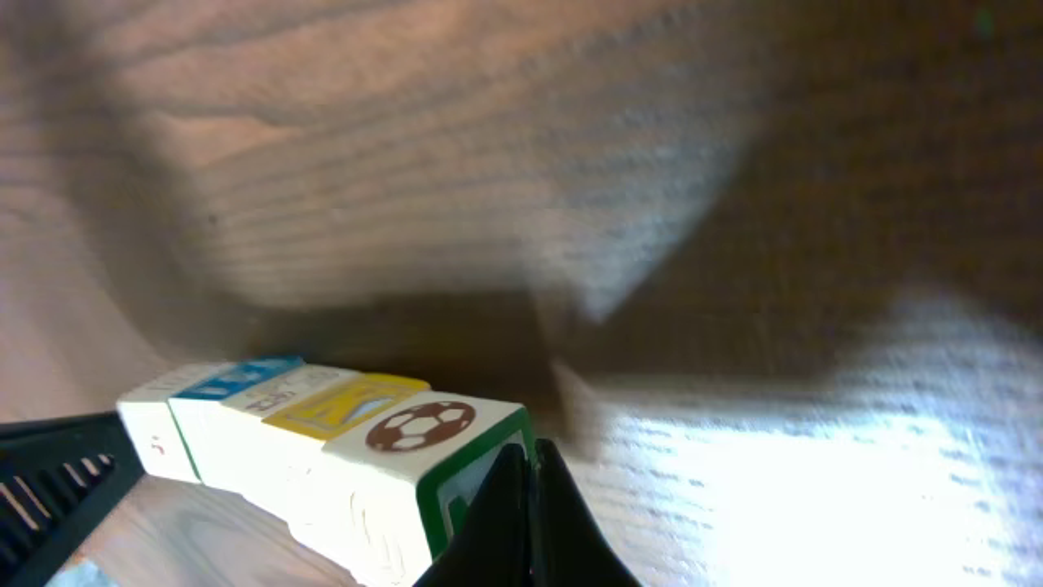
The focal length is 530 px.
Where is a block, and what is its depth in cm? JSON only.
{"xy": [388, 486], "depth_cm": 8.8}
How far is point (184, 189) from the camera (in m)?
0.171
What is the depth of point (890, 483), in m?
0.080
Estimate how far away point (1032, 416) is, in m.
0.067
